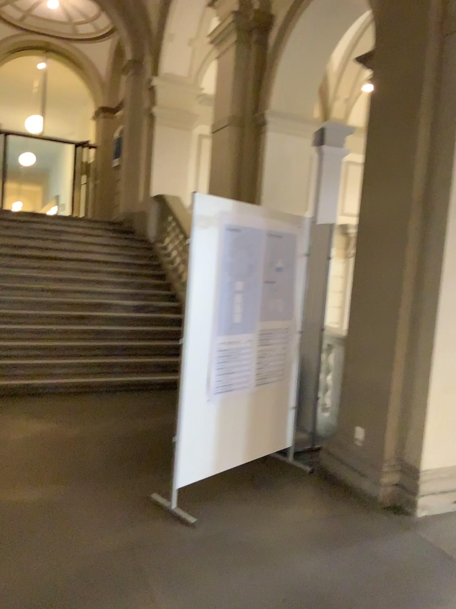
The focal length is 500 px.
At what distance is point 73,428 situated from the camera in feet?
14.3

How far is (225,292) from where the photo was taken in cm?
326

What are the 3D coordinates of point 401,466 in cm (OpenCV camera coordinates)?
(115, 109, 338)

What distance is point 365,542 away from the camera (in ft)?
9.50

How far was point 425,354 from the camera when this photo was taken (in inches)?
131

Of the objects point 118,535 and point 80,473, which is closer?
point 118,535

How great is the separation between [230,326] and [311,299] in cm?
111

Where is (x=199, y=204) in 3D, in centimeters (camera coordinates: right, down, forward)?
(-18, -59, 305)

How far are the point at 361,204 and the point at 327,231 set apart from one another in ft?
1.69

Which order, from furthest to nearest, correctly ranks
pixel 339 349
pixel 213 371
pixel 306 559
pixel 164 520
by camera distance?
pixel 339 349 > pixel 213 371 > pixel 164 520 > pixel 306 559

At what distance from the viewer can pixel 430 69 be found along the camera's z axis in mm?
3219

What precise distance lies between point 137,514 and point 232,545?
625 millimetres

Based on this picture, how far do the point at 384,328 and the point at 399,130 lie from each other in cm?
135

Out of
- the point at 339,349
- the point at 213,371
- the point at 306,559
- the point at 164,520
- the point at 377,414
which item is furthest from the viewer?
the point at 339,349

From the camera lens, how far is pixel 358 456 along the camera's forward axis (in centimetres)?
360

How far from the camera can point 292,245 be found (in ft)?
12.3

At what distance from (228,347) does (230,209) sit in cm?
90

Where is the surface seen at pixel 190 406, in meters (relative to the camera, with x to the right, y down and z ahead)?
(-0.24, 0.65, 3.14)

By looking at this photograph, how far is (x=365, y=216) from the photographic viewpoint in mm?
3697

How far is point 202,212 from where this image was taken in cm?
305

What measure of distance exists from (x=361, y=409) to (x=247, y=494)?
1006mm

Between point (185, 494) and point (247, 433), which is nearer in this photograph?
point (185, 494)
